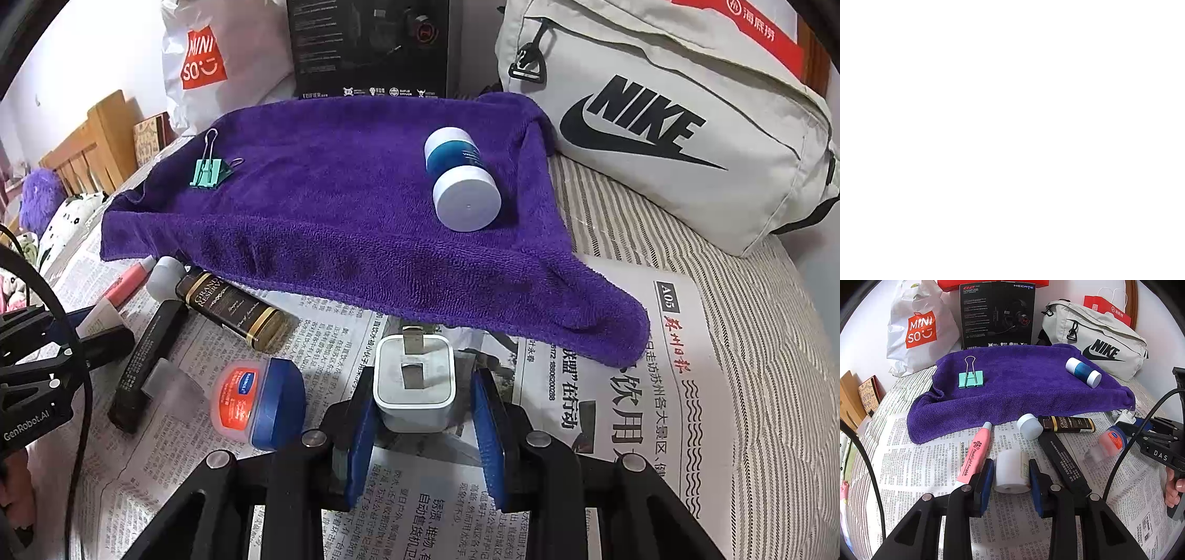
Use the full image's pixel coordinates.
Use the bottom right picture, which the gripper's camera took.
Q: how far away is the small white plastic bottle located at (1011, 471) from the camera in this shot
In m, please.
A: 0.097 metres.
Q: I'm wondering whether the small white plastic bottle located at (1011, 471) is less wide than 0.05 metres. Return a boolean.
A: True
